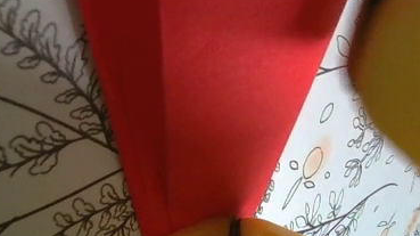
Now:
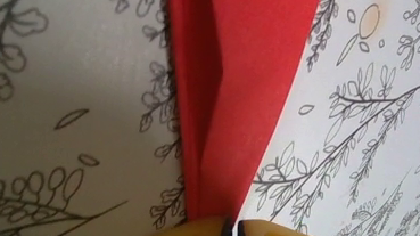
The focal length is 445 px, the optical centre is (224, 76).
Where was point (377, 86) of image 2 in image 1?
[326, 210]
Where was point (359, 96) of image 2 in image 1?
[308, 225]
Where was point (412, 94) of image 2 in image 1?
[363, 203]
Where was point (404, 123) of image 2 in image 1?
[358, 230]
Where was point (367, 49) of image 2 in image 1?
[312, 185]
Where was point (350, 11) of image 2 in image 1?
[291, 162]
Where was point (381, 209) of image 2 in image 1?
out of view
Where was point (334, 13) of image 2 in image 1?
[275, 169]
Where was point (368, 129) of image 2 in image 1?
out of view
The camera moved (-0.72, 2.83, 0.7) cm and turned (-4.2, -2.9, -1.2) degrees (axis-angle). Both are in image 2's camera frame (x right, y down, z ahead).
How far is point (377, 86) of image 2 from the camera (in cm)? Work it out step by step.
Same point in image 1: (326, 210)
Lens distortion: small
With the camera's turn undone = (326, 210) rotated by (4.2, 2.9, 1.2) degrees = (345, 179)
Shift in y = 179 - 86 = 93 px
Pixels from centre = 179 - 76 = 103 px
Depth = (focal length · move down - pixels from centre · move ahead) / shift = (445 · 2.83 - 103 · 0.7) / 93 = (1259.35 - 72.1) / 93 = 1187.25 / 93 = 12.8 cm
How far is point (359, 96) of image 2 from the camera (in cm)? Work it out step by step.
Same point in image 1: (308, 225)
Lens distortion: small
With the camera's turn undone = (308, 225) rotated by (4.2, 2.9, 1.2) degrees = (327, 193)
Shift in y = 193 - 96 = 97 px
Pixels from centre = 193 - 76 = 117 px
Depth = (focal length · move down - pixels from centre · move ahead) / shift = (445 · 2.83 - 117 · 0.7) / 97 = (1259.35 - 81.9) / 97 = 1177.45 / 97 = 12.1 cm
